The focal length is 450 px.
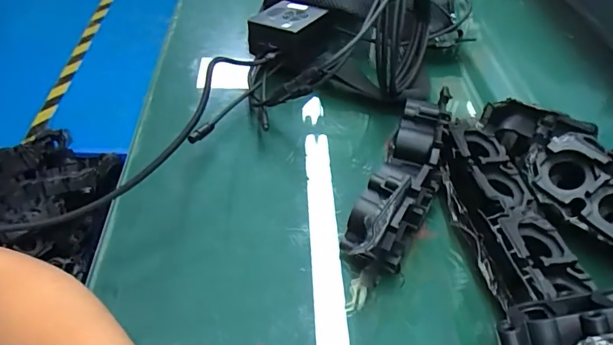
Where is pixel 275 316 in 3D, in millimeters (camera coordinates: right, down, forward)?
(-23, 107, 332)

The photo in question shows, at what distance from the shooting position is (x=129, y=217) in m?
0.399

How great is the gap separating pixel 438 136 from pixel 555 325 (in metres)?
0.199

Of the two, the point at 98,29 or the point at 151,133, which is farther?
the point at 98,29

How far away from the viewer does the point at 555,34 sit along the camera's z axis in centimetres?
86.4

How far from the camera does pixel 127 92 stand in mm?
1667

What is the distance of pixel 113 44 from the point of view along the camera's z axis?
1.747 metres

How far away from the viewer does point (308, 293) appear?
0.350m

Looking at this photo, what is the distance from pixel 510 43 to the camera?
1014 millimetres

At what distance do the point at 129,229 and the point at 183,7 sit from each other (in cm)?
40.4

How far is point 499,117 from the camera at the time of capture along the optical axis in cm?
46.1

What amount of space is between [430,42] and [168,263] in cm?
42.1

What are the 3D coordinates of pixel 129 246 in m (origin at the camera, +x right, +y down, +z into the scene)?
(-0.149, 0.062, 0.376)

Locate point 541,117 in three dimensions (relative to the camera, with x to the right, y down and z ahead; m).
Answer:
(0.225, -0.052, 0.427)

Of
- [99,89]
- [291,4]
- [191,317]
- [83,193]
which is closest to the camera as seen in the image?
[191,317]

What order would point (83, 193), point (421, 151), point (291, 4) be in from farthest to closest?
point (83, 193) → point (291, 4) → point (421, 151)

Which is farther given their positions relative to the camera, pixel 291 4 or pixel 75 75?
pixel 75 75

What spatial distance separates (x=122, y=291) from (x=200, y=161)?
0.144 m

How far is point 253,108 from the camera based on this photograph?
48.2 cm

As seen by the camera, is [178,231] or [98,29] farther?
[98,29]

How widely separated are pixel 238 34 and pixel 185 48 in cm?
8.4

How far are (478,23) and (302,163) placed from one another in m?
0.951

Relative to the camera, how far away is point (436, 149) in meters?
0.409
